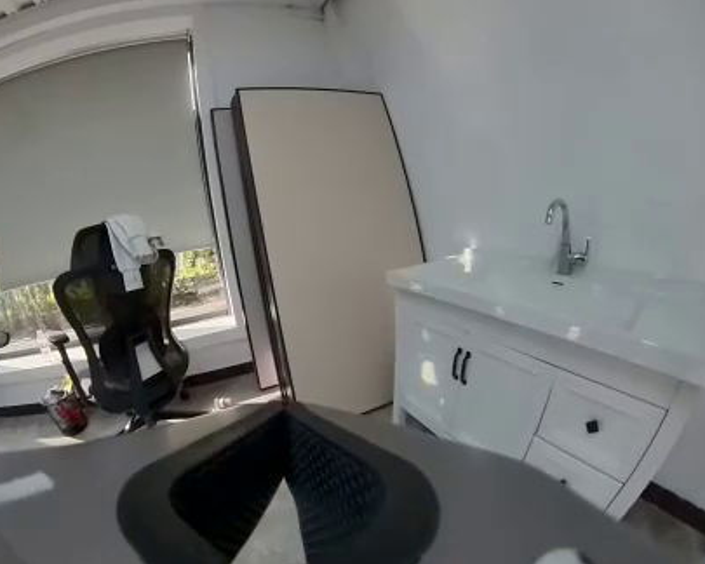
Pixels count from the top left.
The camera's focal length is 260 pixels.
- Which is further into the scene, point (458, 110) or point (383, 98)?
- Point (383, 98)
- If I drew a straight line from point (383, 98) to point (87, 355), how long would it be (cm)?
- 212.2 centimetres
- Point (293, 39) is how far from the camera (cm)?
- 151.8 centimetres
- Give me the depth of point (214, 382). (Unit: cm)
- 166.3 centimetres
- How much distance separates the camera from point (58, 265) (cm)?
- 110.1 centimetres
